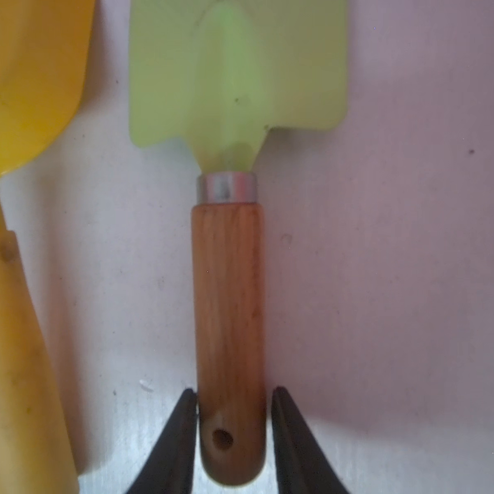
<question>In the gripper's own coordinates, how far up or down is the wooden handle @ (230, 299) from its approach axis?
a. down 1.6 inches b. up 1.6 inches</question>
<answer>b</answer>
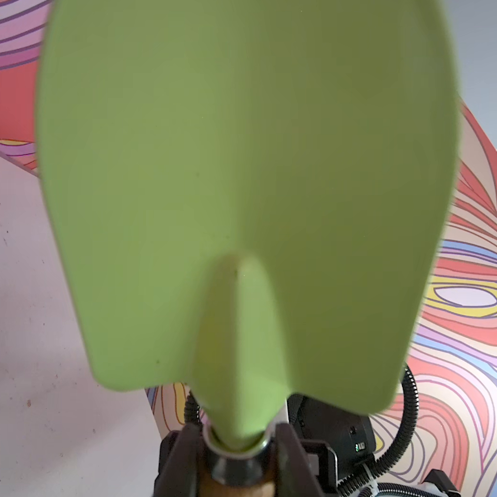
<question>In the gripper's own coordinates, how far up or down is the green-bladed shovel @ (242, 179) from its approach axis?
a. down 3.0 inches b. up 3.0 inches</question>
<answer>b</answer>
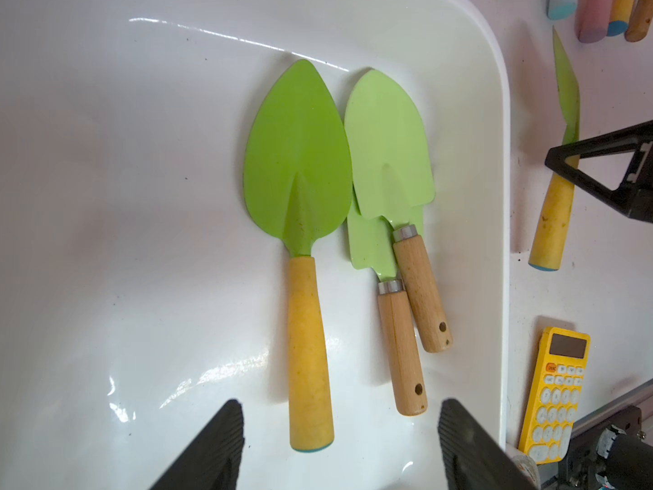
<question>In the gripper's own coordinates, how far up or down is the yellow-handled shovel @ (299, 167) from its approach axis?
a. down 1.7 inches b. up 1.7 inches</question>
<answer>b</answer>
